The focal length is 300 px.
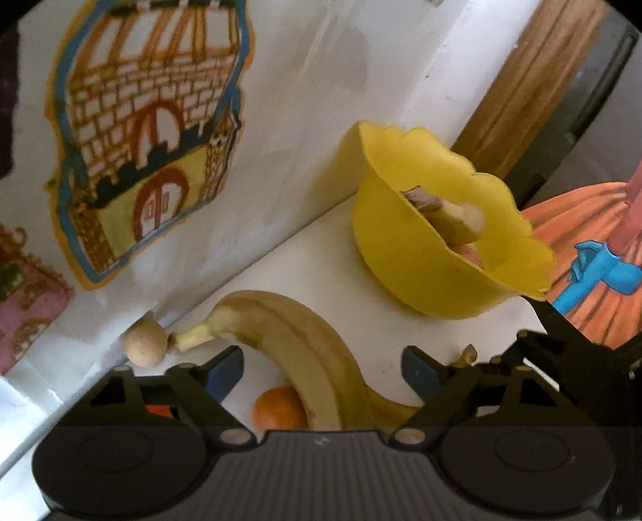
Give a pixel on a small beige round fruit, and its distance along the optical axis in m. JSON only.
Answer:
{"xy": [145, 345], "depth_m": 0.139}

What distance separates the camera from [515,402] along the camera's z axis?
64 millimetres

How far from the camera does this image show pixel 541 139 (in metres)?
0.39

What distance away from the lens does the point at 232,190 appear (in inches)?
5.62

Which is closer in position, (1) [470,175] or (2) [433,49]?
(2) [433,49]

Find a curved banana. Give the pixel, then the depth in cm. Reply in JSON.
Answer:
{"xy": [305, 349], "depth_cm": 13.8}

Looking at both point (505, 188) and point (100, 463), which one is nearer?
point (100, 463)

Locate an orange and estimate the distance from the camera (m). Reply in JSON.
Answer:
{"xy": [279, 409], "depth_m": 0.143}

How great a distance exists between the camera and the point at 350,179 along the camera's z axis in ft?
0.98

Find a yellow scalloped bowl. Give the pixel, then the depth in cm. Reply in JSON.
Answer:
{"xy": [433, 249], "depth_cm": 17.5}

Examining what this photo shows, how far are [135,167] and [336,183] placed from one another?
0.22 metres

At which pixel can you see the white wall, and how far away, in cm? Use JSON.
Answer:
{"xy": [297, 120], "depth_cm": 15.0}

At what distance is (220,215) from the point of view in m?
0.15

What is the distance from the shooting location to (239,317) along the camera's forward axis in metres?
0.15

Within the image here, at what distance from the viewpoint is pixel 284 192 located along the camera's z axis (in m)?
0.20

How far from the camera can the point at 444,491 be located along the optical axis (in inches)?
1.60

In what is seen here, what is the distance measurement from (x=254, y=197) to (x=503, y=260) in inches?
10.17

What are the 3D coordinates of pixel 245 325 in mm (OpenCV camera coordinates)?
(-39, 24, 148)

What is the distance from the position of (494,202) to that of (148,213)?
1.086ft

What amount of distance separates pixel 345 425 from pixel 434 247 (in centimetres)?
11.5

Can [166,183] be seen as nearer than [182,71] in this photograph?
No

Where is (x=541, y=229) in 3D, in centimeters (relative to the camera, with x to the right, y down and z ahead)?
(45.8, -10.1, 49.3)
